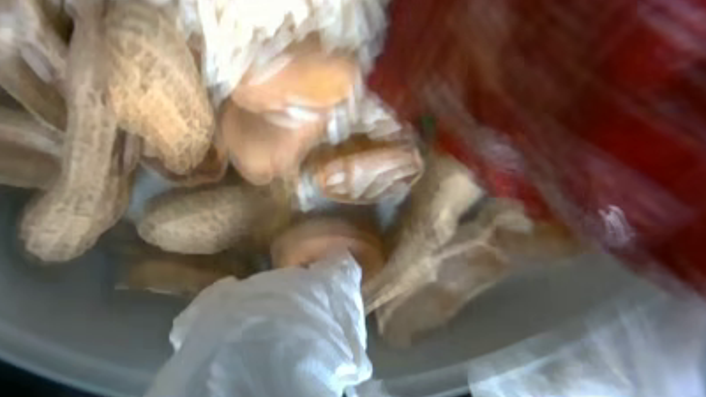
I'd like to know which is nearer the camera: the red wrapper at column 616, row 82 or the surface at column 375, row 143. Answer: The red wrapper at column 616, row 82.
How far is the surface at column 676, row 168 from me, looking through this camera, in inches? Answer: 2.5 inches.
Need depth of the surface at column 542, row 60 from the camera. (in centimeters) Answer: 6.8 centimeters.
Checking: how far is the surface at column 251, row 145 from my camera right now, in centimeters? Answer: 8.9 centimeters.
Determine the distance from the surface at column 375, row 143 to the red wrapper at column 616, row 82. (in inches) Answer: 1.6 inches.
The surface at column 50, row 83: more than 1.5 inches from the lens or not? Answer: Yes.
